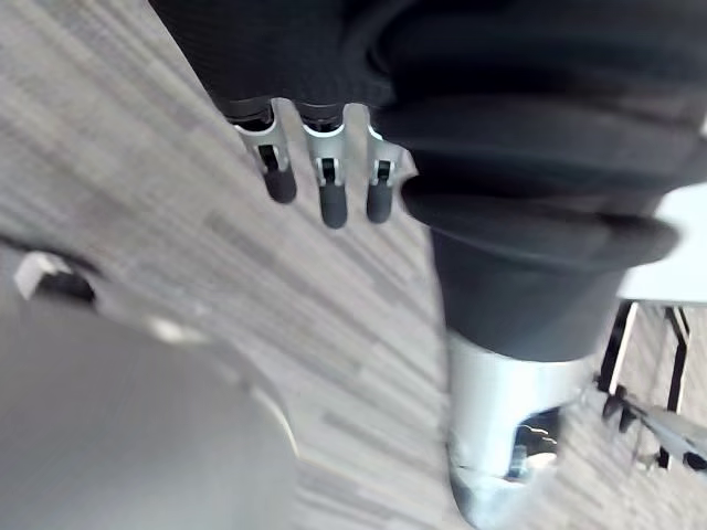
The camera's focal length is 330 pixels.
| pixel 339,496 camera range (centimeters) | 73 |
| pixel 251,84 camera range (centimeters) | 9 |
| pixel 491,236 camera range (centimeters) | 7 |
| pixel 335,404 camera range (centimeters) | 71 |
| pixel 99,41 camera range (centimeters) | 47 |
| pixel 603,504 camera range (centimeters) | 144 |
